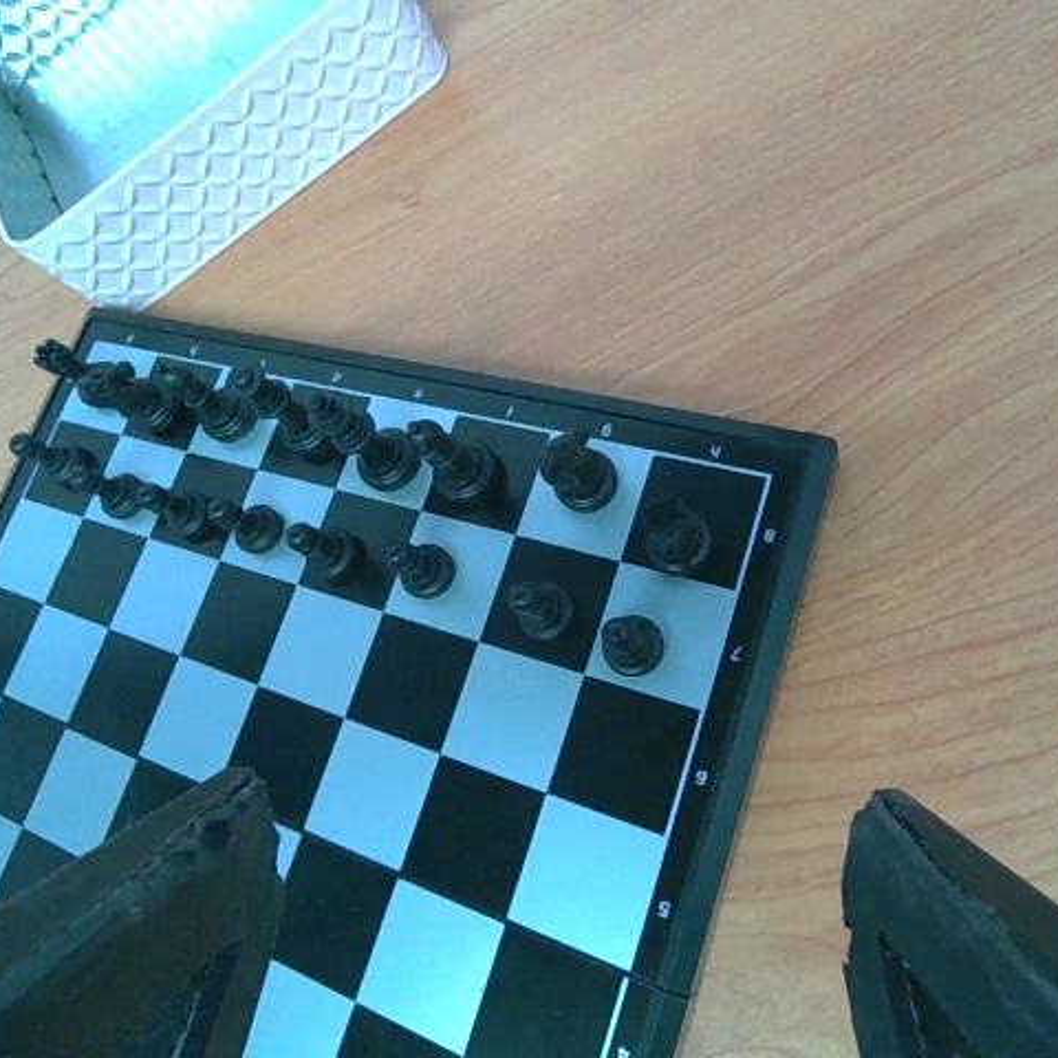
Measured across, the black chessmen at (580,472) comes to 16 mm.
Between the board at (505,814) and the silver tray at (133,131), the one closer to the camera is the board.
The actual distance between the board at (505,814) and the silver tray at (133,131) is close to 342 mm.
